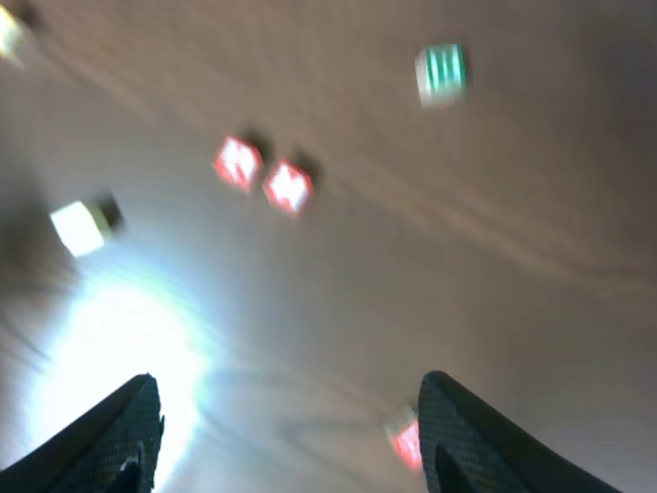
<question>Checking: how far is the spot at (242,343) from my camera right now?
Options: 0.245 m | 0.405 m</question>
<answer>0.405 m</answer>
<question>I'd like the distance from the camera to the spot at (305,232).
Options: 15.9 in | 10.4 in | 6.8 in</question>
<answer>15.9 in</answer>
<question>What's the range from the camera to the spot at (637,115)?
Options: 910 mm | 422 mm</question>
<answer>422 mm</answer>
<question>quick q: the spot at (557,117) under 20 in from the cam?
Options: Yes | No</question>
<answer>Yes</answer>
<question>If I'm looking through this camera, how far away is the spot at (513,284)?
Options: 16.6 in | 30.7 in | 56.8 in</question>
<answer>16.6 in</answer>
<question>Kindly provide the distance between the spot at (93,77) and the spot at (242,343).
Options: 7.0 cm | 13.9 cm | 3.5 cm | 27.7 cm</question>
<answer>27.7 cm</answer>
